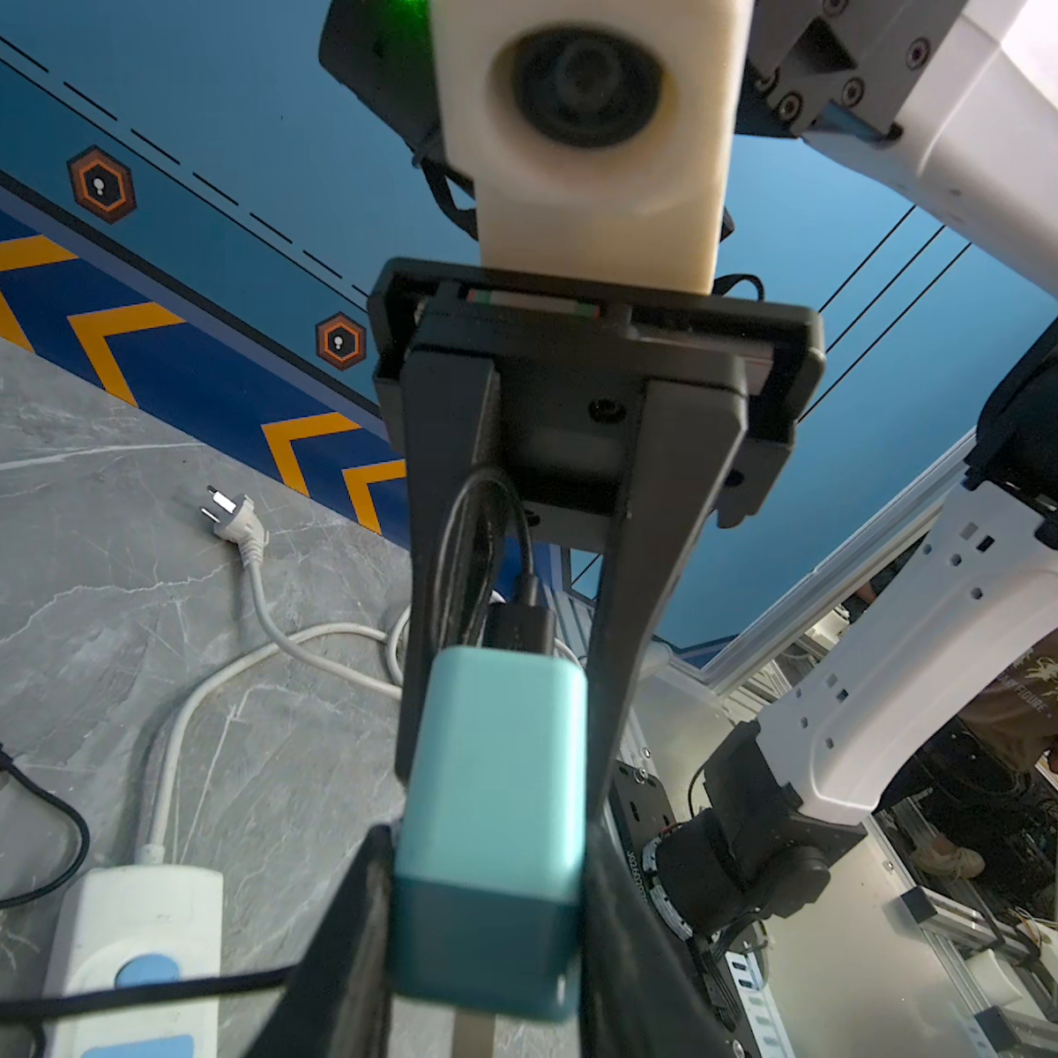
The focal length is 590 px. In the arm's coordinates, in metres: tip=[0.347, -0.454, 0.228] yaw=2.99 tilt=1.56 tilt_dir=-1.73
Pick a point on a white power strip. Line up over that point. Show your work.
White power strip: at (139, 916)
Going straight down, the gripper lands at: (490, 853)
Error right in the picture ≈ -0.029 m
Error up in the picture ≈ 0.067 m (measured parallel to the ground, though from here the point appears below the landing spot)
Picture right, in the arm's axes = (cos(yaw), sin(yaw)) = (cos(2.99), sin(2.99)) = (-0.989, 0.151)
Picture up, in the arm's axes = (-sin(yaw), cos(yaw)) = (-0.151, -0.989)
Move = error right × picture right + error up × picture up = -0.029 × (-0.989, 0.151) + 0.067 × (-0.151, -0.989) = (0.019, -0.071) m
Goal = tip + move = (0.347, -0.454) + (0.019, -0.071) = (0.366, -0.525) m
Distance to move = √(0.019² + (-0.071)²) = 0.073 m
Lined up to begin with (within 0.02 m)? 0.073 ≥ 0.02, so no
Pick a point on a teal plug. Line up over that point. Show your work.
Teal plug: at (492, 824)
Going straight down, the gripper lands at: (490, 853)
Error right in the picture ≈ -0.008 m
Error up in the picture ≈ -0.005 m (measured parallel to the ground, though from here the point appears above the landing spot)
Picture right, in the arm's axes = (cos(yaw), sin(yaw)) = (cos(2.99), sin(2.99)) = (-0.989, 0.151)
Picture up, in the arm's axes = (-sin(yaw), cos(yaw)) = (-0.151, -0.989)
Move = error right × picture right + error up × picture up = -0.008 × (-0.989, 0.151) + (-0.005) × (-0.151, -0.989) = (0.009, 0.004) m
Goal = tip + move = (0.347, -0.454) + (0.009, 0.004) = (0.356, -0.450) m
Distance to move = √(0.009² + 0.004²) = 0.010 m
Lined up to begin with (within 0.02 m)? 0.010 < 0.02, so yes
